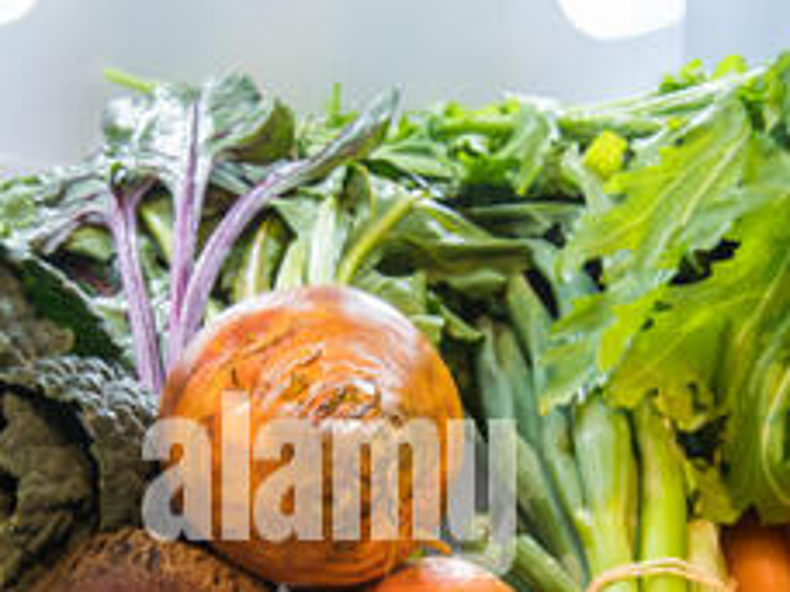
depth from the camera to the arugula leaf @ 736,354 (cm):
42.2
